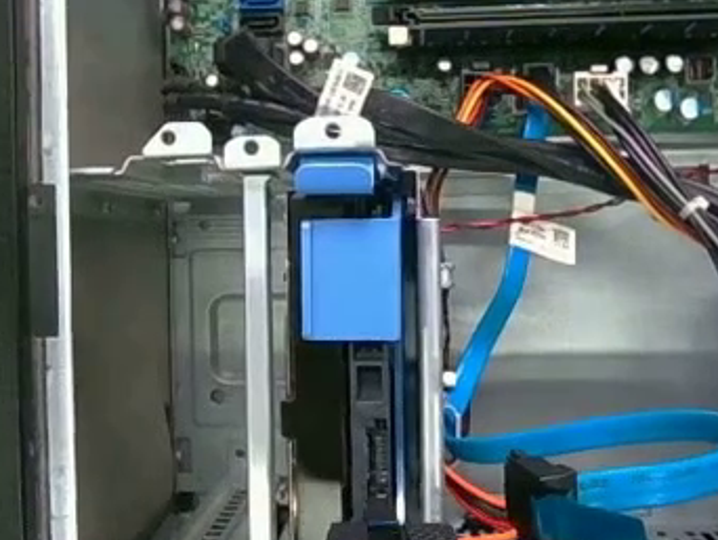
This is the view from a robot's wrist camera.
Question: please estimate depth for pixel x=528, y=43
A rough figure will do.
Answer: about 31 centimetres

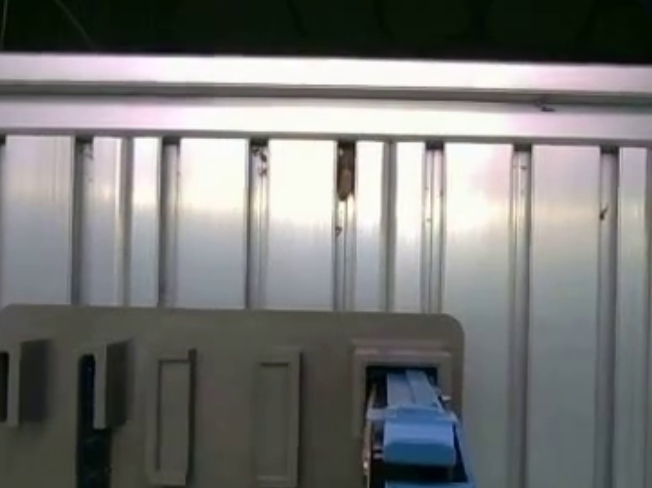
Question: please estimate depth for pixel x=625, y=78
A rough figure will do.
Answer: about 32 centimetres

